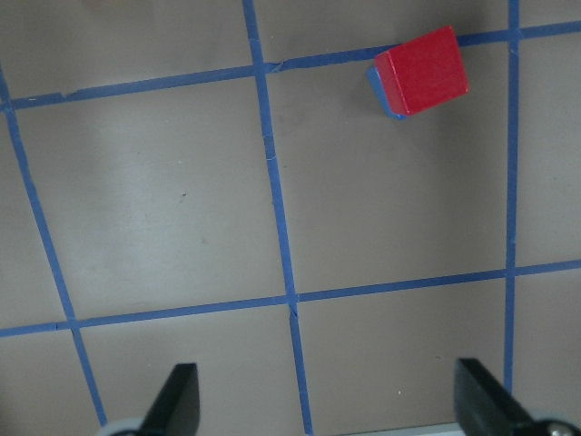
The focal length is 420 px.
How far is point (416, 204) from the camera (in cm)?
43.3
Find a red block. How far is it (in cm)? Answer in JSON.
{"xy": [422, 74], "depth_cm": 31.1}
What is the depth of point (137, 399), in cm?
49.9
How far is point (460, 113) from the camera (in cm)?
40.7
